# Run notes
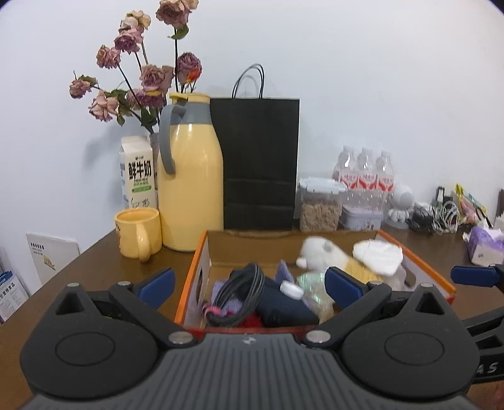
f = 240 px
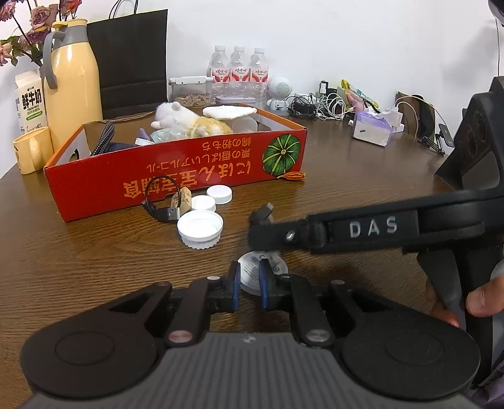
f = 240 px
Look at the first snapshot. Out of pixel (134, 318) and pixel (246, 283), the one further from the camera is pixel (246, 283).
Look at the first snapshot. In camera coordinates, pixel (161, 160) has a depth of 39.2 centimeters.
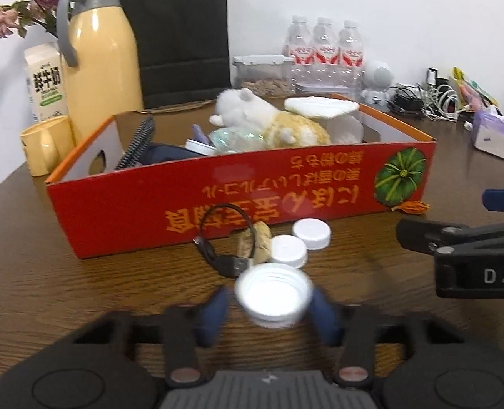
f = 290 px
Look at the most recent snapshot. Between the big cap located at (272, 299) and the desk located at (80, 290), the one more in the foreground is the big cap.
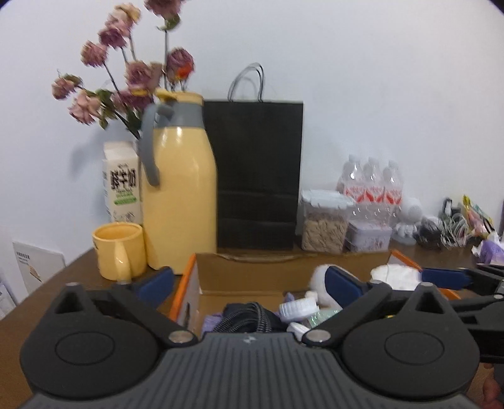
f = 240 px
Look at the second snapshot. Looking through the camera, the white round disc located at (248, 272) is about 15.9 centimeters away.
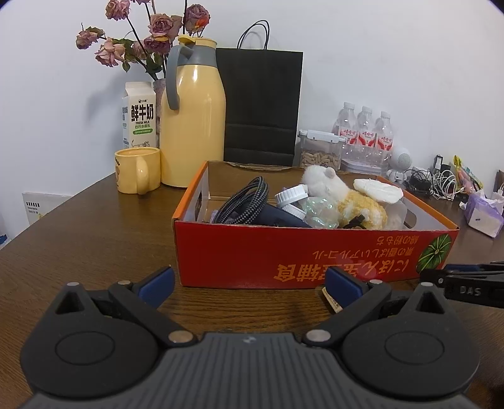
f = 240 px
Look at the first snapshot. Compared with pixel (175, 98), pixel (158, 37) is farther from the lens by 16.1 centimeters.
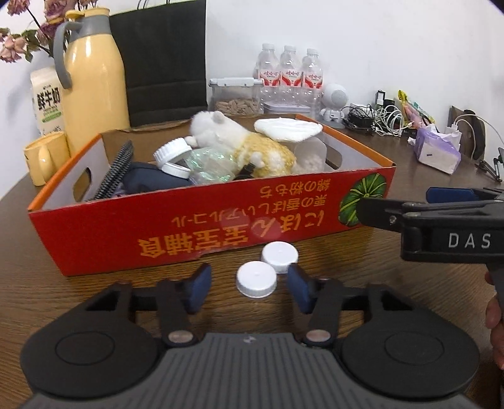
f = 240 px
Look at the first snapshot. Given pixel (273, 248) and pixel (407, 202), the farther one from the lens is pixel (407, 202).
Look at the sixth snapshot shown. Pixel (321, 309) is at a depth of 7.6 centimeters.
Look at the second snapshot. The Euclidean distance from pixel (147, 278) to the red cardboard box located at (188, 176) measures 13.0 centimeters.
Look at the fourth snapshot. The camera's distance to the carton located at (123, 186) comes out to 44.3 centimeters.
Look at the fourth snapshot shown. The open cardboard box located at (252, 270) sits 33.2 centimeters from the camera.
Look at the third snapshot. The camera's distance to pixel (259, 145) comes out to 27.9 centimeters.
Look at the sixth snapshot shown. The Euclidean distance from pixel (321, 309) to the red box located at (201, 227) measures 11.2 centimeters.
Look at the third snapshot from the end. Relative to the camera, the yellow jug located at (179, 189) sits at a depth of 36.5 centimeters.
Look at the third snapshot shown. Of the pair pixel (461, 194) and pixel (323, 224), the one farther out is pixel (461, 194).
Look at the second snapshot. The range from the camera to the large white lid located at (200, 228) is 20.5 centimeters.
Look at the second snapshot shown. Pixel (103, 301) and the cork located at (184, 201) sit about 12.7 centimeters from each other.
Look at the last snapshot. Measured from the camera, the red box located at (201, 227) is 16.7 centimeters away.
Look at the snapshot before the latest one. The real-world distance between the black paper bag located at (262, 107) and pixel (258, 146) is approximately 9.9 centimeters.
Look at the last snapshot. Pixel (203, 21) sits 37.6 centimeters from the camera.
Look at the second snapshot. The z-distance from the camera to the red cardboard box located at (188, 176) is 26.0 centimeters.
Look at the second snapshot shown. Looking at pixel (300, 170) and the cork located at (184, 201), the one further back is pixel (300, 170).
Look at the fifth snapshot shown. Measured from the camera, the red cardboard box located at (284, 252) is 19.4 centimeters away.
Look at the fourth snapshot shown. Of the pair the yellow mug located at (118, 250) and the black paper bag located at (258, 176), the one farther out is the black paper bag.
